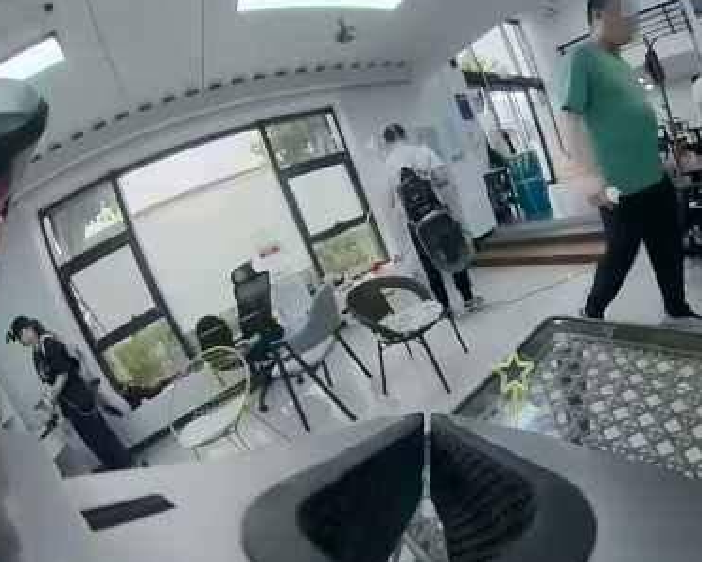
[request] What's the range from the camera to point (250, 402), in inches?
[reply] Approx. 99.5 in.
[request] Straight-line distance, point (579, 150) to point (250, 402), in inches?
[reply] Approx. 116.1 in.
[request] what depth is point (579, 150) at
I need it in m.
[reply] Approx. 0.802 m.
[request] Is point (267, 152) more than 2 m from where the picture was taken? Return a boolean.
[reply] True
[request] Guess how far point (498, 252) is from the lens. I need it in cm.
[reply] Approx. 294.3 cm.
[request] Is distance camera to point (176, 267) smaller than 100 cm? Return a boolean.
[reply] False
